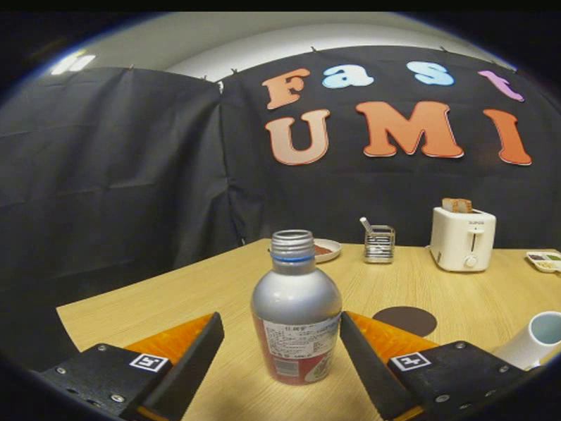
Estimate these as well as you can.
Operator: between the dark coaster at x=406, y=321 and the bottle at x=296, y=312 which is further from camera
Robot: the dark coaster
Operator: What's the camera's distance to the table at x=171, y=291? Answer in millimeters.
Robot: about 470 mm
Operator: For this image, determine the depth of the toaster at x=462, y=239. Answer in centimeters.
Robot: about 38.7 cm
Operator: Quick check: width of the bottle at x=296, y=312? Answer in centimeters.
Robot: about 6.8 cm
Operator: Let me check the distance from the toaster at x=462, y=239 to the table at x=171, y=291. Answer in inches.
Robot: about 26.3 in
